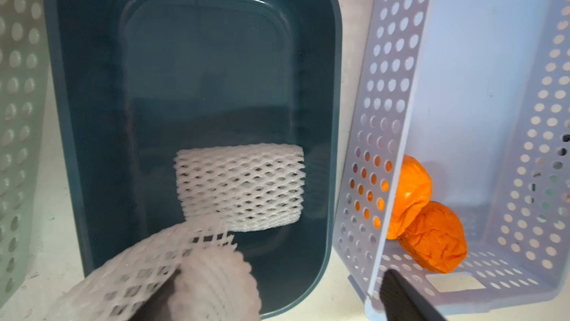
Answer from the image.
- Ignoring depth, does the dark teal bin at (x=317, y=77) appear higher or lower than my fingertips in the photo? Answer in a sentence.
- In the photo, the dark teal bin at (x=317, y=77) appears higher than the fingertips.
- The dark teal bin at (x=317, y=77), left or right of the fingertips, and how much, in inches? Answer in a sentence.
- The left-right offset of the dark teal bin at (x=317, y=77) with respect to the end effector is 1.0 inches to the right.
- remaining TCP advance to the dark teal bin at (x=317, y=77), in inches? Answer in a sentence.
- Ignoring sideways offset, the dark teal bin at (x=317, y=77) is ahead of the fingertips along the gripper's axis by 5.2 inches.
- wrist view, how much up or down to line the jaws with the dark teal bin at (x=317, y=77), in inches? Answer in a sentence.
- Viewed through the wrist-mounted camera, the dark teal bin at (x=317, y=77) is displaced vertically from the gripper's boresight by 1.7 inches up.
